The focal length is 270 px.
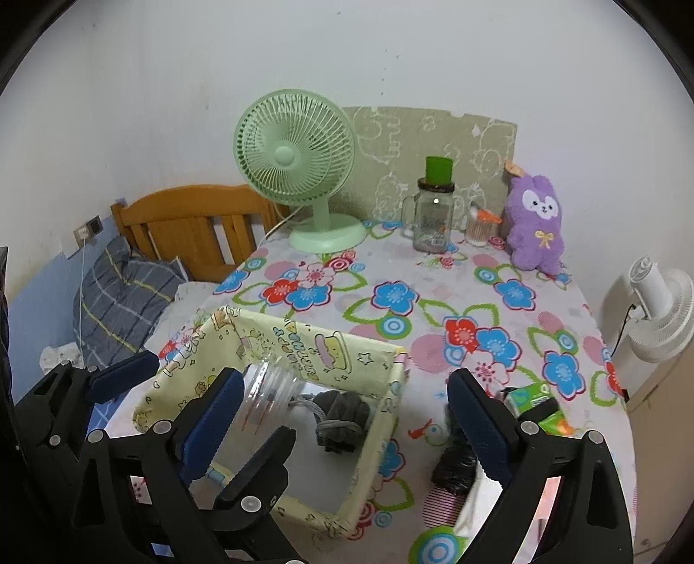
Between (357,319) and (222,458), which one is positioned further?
(357,319)

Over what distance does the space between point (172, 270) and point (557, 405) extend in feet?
3.607

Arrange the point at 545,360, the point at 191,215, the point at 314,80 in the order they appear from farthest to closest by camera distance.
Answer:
1. the point at 191,215
2. the point at 314,80
3. the point at 545,360

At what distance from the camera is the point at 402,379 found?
19.5 centimetres

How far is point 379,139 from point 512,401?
1.840 ft

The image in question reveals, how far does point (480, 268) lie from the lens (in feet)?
1.508

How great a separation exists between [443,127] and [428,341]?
1.489 feet

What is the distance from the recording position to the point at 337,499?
0.620 ft

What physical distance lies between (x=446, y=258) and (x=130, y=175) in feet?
3.942

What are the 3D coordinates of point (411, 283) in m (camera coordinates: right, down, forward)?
(0.112, -0.022, 0.438)

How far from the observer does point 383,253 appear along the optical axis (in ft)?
1.709

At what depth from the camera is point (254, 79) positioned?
1.559 feet

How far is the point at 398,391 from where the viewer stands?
18.6 cm

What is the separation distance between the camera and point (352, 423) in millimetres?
212

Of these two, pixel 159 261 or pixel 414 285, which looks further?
pixel 159 261

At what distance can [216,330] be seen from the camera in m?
0.256

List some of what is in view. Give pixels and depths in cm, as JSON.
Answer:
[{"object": "grey socks", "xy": [343, 412], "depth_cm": 22.3}, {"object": "green packet", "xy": [534, 404], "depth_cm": 19.4}, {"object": "green fan", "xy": [299, 169], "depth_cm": 39.3}, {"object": "green cap", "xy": [439, 171], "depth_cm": 41.8}, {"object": "purple plush rabbit", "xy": [536, 221], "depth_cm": 41.3}]

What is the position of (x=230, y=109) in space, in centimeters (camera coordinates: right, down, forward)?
(-30.8, -50.6, 53.8)
